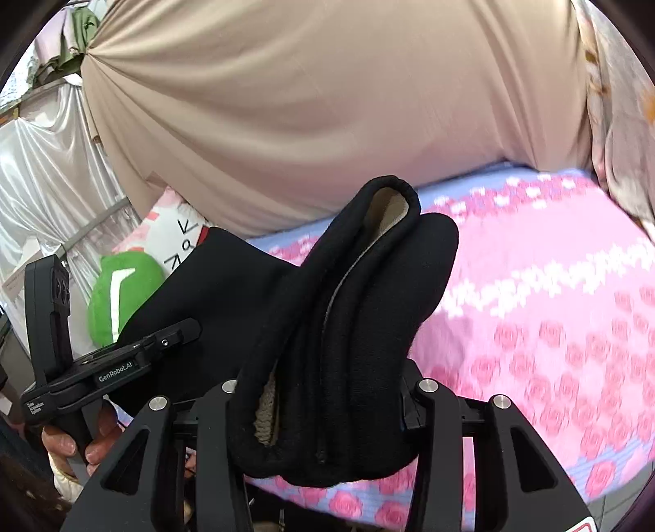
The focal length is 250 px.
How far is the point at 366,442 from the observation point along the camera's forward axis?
0.064 metres

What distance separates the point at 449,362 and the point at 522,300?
0.124 m

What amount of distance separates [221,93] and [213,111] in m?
0.058

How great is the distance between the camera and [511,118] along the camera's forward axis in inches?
14.23

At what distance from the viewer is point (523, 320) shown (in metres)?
0.221

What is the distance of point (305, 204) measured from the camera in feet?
2.285

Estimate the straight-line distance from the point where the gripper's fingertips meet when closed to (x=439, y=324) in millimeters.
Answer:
203

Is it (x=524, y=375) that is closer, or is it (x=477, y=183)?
(x=524, y=375)

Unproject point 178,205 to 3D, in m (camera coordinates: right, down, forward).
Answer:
(-0.568, -0.266, 0.798)

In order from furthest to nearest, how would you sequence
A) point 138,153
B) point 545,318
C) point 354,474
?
point 138,153 > point 545,318 > point 354,474

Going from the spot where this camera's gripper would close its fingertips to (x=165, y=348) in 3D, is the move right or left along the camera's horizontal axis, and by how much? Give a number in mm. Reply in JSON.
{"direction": "left", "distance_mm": 125}

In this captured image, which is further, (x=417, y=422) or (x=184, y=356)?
(x=184, y=356)

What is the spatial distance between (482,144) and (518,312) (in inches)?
16.44

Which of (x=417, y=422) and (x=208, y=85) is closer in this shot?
(x=417, y=422)

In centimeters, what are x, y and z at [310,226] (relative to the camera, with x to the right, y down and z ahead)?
(-5.7, -14.7, 74.4)

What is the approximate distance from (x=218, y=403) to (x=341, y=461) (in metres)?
0.044

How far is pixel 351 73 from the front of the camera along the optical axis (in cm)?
37.9

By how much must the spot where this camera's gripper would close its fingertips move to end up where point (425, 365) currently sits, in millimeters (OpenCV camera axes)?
(102, 59, 117)

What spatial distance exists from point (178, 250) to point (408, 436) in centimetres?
91.0

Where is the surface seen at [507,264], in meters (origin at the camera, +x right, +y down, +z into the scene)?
(0.254, -0.017, 0.298)

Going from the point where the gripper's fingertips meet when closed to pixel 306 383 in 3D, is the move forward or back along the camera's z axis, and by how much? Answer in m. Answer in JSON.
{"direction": "back", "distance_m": 0.052}

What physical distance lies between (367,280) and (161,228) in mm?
912

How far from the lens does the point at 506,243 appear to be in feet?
1.077

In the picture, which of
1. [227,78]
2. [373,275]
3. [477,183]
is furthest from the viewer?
[477,183]

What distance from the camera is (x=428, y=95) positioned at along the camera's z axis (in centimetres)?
38.2

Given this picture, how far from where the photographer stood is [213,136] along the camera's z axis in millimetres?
535

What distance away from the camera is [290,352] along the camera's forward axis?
0.082m
